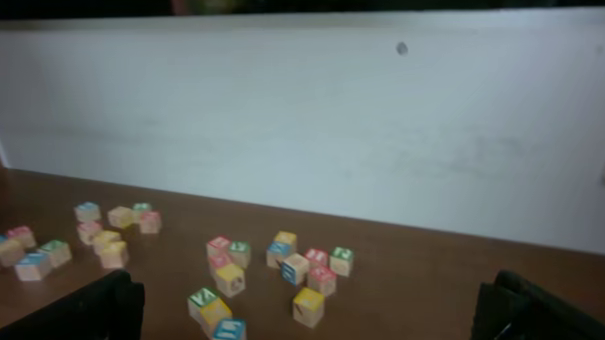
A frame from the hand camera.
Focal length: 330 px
lens-to-point at column 289, row 140 distance	66 cm
estimated 3D distance, the point at column 254, row 286 to the point at column 28, row 59	79 cm
the point at column 320, row 229 compared to the point at column 147, row 199, nearer	the point at column 320, row 229
